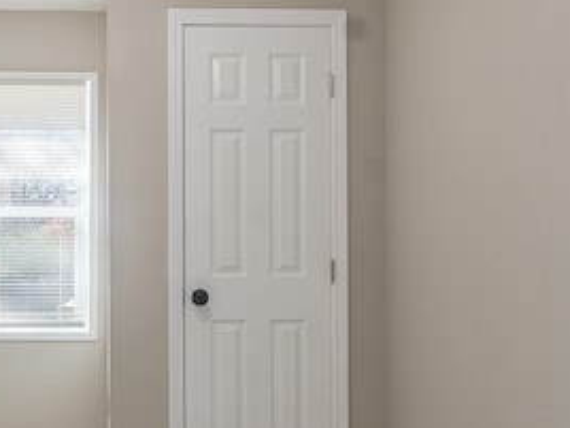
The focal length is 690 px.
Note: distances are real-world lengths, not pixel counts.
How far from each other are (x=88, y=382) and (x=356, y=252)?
1.56m

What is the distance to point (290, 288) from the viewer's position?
9.79 feet

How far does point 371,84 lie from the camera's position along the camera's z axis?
10.3 feet

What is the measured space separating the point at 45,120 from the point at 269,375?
182cm

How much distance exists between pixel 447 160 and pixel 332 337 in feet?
2.92

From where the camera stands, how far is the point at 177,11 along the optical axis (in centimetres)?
295

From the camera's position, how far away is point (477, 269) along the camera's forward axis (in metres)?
2.37

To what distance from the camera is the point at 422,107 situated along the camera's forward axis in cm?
280

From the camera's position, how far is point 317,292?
3006mm

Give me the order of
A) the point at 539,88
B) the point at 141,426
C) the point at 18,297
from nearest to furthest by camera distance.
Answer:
the point at 539,88 < the point at 141,426 < the point at 18,297

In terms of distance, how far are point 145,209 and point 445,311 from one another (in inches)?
48.3

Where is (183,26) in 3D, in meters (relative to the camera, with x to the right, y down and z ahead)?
(-0.44, -0.79, 2.96)

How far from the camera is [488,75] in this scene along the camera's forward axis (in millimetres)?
2362

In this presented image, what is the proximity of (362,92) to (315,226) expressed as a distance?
0.61m

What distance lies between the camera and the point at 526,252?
212 cm

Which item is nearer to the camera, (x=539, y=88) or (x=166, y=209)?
(x=539, y=88)

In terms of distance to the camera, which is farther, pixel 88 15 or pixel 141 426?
pixel 88 15

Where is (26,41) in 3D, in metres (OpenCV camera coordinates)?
(-1.38, -0.93, 3.57)

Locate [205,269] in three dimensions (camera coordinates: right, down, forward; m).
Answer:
(-0.34, 0.23, 2.91)

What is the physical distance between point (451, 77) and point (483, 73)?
0.21m

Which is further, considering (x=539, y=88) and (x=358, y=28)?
(x=358, y=28)

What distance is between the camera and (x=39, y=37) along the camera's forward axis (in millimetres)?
3587

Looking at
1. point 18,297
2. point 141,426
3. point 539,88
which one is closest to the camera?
point 539,88
